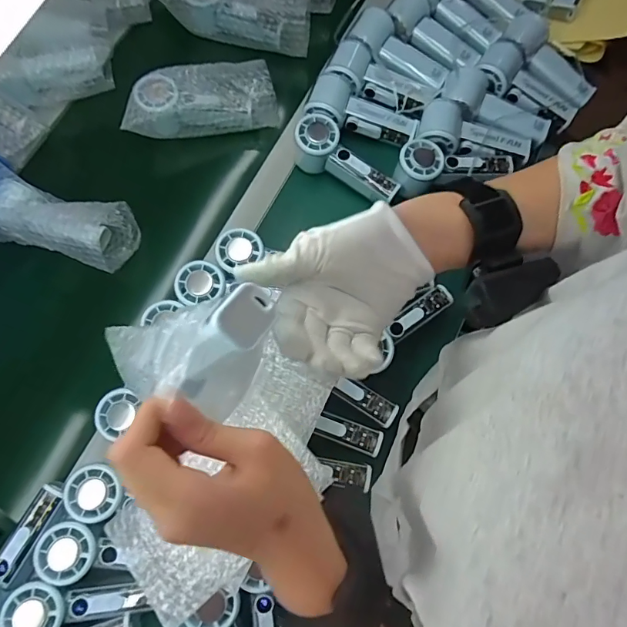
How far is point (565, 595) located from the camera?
5.37 inches

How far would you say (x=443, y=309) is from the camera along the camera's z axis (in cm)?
52.8

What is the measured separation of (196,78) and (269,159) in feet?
0.460

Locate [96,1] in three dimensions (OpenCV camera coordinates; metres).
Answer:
(-0.309, -0.445, 0.619)

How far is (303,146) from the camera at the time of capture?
0.555 metres

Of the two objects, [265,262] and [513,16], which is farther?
[513,16]

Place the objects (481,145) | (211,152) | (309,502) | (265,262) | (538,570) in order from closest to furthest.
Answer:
(538,570) → (309,502) → (265,262) → (481,145) → (211,152)

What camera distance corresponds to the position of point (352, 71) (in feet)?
1.941

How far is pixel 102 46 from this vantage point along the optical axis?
24.06 inches

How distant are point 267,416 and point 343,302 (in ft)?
0.651

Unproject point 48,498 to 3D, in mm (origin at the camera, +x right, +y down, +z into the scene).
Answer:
(-286, 201, 470)

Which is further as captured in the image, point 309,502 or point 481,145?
point 481,145

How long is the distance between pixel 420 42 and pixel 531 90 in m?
0.170

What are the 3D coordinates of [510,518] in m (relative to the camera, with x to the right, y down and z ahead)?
(0.074, 0.077, 0.162)

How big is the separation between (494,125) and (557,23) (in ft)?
0.698

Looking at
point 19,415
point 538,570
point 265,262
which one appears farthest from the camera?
point 19,415

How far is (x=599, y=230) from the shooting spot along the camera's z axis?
297mm

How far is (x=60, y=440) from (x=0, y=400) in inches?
4.87

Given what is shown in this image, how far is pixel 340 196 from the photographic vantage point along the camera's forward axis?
1.978ft

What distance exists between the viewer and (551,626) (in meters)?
0.134

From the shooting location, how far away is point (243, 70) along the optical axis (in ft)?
1.894

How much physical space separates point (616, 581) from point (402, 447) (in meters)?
0.275

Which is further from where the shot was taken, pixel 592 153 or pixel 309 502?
pixel 592 153
